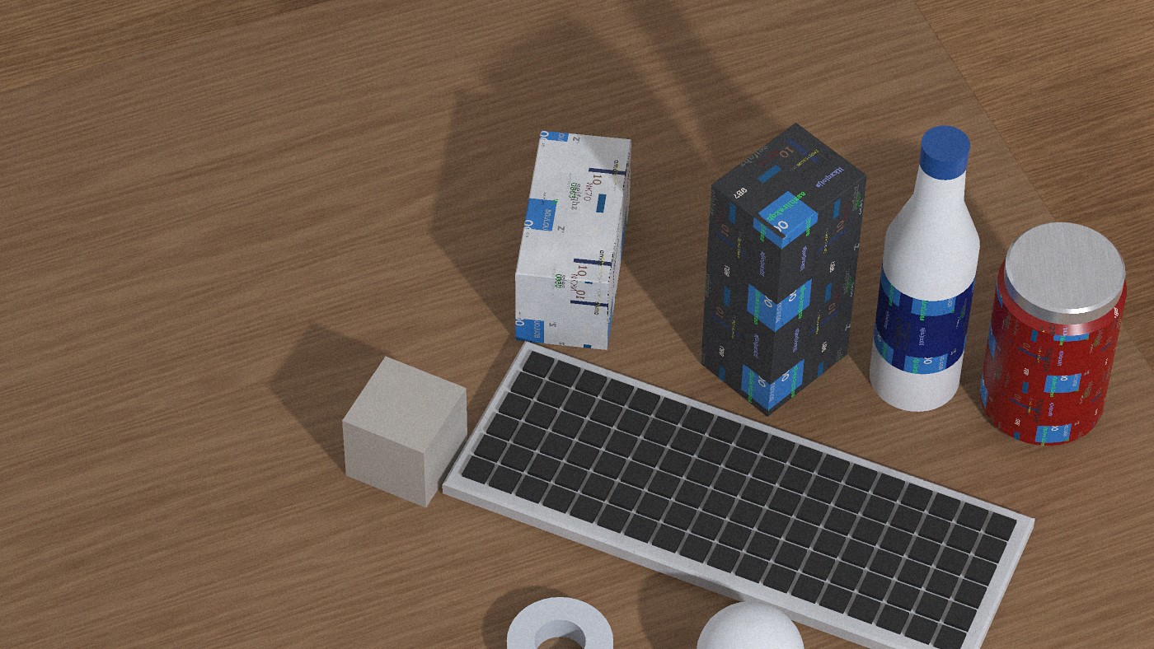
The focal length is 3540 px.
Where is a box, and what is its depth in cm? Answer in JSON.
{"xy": [573, 240], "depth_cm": 233.1}
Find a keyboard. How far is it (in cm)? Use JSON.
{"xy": [738, 506], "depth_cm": 226.1}
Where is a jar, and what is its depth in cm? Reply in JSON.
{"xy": [1053, 333], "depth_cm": 222.0}
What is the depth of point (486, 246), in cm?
241.9
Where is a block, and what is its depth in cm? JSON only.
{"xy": [405, 431], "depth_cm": 224.5}
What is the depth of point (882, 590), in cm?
222.1
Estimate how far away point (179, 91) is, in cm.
250.8
